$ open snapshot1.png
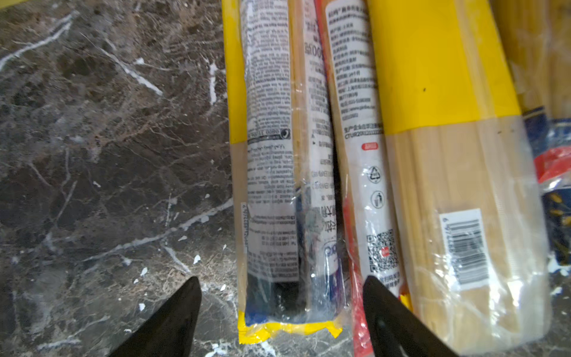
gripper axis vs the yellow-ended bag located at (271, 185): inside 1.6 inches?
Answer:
yes
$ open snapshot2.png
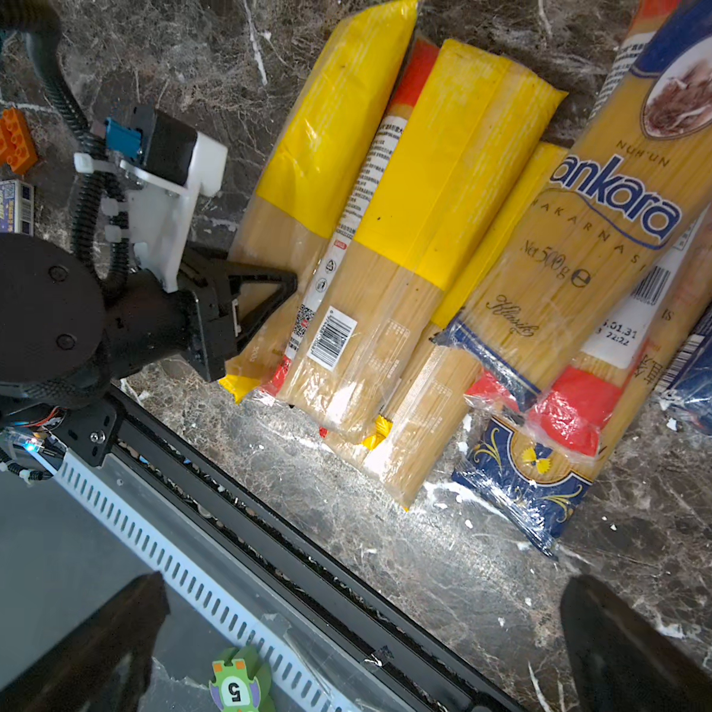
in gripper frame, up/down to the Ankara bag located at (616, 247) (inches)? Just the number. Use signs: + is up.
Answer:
1.8
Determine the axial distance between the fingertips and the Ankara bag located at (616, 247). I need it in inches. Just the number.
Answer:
6.1
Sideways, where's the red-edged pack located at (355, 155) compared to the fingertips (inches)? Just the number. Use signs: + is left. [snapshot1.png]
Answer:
-2.1
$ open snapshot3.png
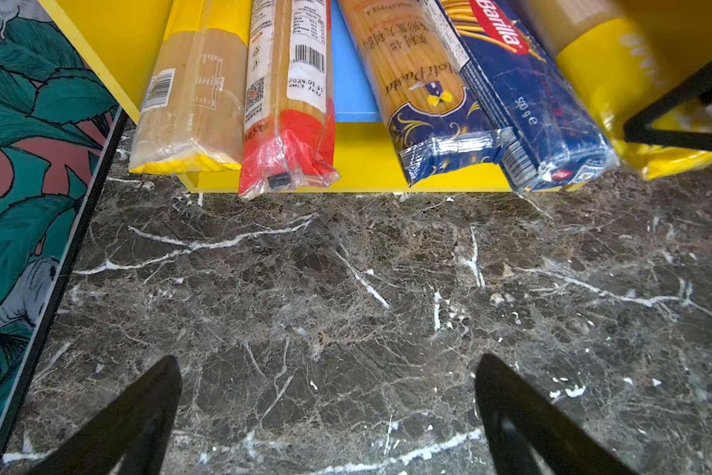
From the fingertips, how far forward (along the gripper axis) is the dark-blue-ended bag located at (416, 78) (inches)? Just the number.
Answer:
7.6
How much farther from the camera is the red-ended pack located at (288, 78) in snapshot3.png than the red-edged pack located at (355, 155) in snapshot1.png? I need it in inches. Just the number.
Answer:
4.0
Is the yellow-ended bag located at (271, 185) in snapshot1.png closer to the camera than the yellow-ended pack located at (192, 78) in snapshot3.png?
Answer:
yes
